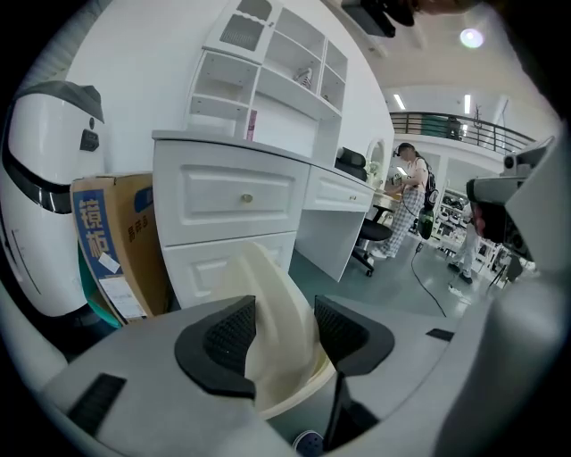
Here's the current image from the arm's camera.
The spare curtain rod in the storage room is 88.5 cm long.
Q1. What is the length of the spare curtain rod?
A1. 88.5 cm

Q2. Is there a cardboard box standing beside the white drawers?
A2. Yes, a cardboard box stands just to the left of the drawers.

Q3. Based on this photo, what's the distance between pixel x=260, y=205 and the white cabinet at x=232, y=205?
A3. 0.074 meters

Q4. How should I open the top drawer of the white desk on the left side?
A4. Pull its round knob gently.

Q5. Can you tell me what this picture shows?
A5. A fisheye view past a gripper with black fingers shows a cream-colored object between them, a white desk with drawers and shelves, a cardboard box, and people in a large room behind.

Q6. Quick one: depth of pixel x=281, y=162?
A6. 0.335 meters

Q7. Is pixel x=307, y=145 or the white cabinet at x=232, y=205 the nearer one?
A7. The white cabinet at x=232, y=205

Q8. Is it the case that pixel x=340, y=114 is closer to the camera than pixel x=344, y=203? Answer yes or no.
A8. No

